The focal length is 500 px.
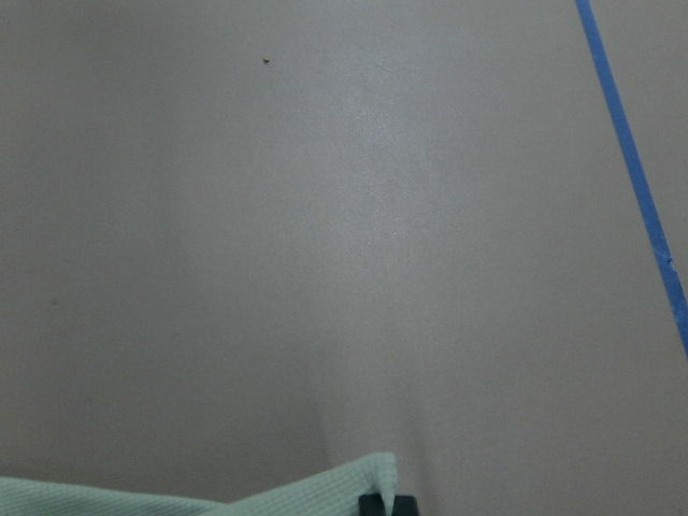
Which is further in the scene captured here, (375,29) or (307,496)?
(375,29)

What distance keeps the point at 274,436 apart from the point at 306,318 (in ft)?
0.19

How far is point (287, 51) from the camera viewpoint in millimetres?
303

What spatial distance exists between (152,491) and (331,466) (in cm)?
8.0

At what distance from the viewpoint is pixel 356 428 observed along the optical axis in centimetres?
23.7

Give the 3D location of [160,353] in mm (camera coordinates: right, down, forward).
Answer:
(-89, 47, 240)

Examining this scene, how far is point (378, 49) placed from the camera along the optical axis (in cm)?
31.0

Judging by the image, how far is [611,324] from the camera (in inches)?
10.57

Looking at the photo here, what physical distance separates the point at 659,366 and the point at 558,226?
0.09 metres

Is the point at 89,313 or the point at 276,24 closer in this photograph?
the point at 89,313

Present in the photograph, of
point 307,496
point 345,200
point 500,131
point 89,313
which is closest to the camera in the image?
point 307,496

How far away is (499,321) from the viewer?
0.26 meters

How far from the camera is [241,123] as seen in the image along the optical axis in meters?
0.28

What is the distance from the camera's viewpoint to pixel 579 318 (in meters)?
0.27

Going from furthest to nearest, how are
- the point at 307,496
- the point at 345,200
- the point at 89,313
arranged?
the point at 345,200, the point at 89,313, the point at 307,496

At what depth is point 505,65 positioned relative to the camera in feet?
1.04

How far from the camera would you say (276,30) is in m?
0.31

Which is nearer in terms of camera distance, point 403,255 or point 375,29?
point 403,255

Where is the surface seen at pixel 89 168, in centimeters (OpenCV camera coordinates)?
(-13.7, -4.7, 26.6)

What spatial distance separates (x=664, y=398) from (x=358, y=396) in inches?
6.35

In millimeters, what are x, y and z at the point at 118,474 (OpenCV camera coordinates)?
(-101, 97, 221)

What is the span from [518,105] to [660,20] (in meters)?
0.14

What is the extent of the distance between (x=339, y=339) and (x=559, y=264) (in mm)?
130
